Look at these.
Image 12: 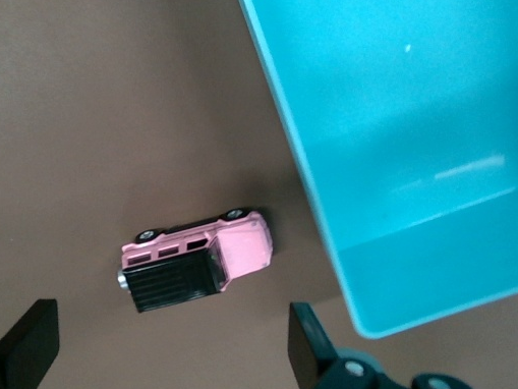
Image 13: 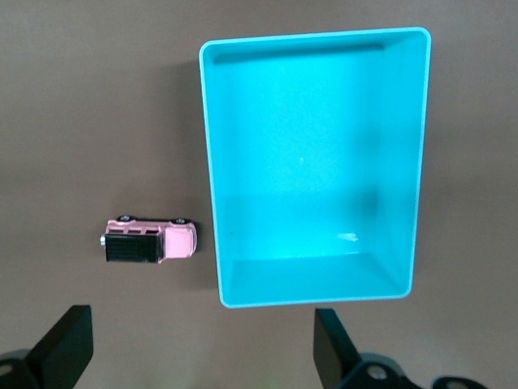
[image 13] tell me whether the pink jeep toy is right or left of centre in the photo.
left
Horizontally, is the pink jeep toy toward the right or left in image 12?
left
